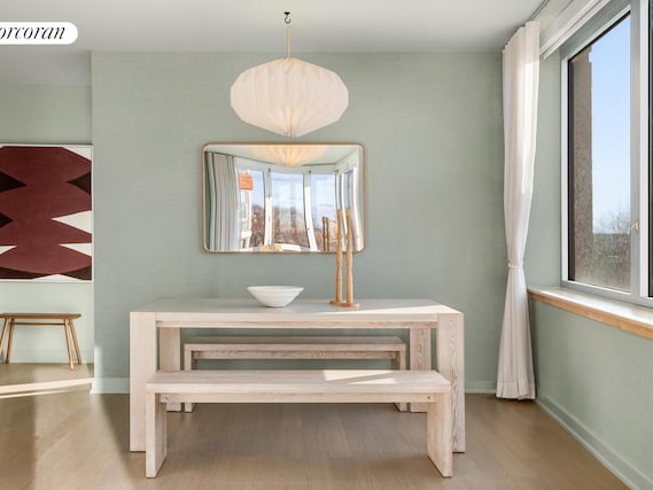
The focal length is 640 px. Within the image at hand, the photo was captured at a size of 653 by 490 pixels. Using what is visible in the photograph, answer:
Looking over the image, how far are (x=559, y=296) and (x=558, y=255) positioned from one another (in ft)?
2.25

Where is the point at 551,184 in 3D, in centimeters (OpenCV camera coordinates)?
(153, -41, 434)

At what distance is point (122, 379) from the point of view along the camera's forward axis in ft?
14.7

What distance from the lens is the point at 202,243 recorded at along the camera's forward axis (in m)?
4.49

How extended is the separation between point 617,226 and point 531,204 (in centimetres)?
97

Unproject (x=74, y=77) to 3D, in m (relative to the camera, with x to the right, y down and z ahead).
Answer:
(-2.10, -1.39, 5.27)

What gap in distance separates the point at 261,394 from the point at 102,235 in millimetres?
2136

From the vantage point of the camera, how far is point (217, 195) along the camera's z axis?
4453 millimetres

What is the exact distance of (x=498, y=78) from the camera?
177 inches

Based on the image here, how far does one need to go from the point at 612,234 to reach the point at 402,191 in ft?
4.83

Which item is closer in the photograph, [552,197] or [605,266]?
[605,266]

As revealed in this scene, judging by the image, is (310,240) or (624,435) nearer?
(624,435)

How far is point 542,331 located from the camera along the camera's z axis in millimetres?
4077

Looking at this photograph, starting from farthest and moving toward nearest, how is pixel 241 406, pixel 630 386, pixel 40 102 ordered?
pixel 40 102, pixel 241 406, pixel 630 386

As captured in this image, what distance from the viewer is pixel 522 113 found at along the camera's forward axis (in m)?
4.04

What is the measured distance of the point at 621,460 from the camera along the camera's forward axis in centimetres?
289

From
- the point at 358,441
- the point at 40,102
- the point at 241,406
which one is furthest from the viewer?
the point at 40,102

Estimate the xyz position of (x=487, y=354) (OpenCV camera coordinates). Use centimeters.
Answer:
(114, 77, 452)

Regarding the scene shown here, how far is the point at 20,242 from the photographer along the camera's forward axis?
18.3 ft

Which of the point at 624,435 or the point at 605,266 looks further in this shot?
the point at 605,266

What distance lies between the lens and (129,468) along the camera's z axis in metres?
2.99

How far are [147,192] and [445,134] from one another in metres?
2.15

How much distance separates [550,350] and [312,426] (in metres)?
1.53
